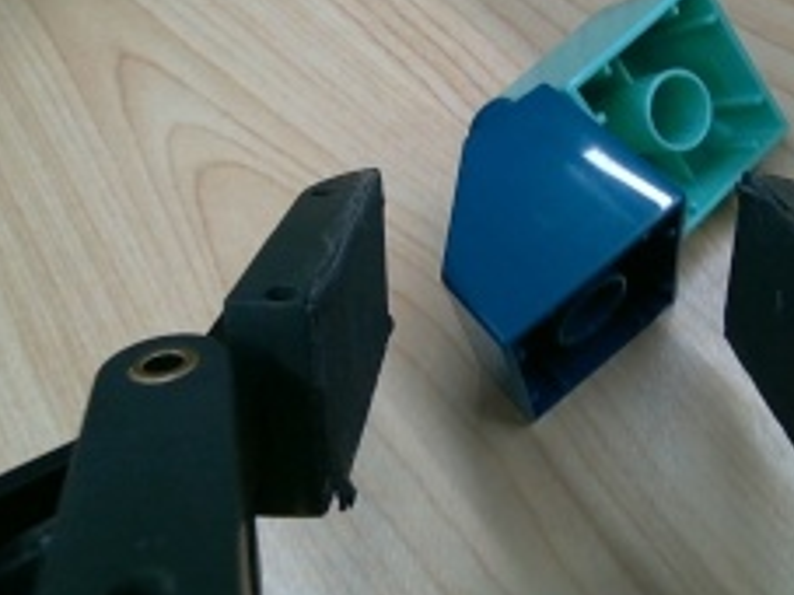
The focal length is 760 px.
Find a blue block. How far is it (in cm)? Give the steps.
Pixel: (568, 215)
Edge pixels: (458, 307), (636, 159)
Span in pixels = sqrt((636 - 458)^2 + (307 - 159)^2) = 231 px
Real span: about 3.1 cm
Depth = focal length * real span / span in pixels = 760 * 3.1 / 231 = 10.2 cm
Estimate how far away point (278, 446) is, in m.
0.075
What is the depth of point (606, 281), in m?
0.107
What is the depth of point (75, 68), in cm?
18.0
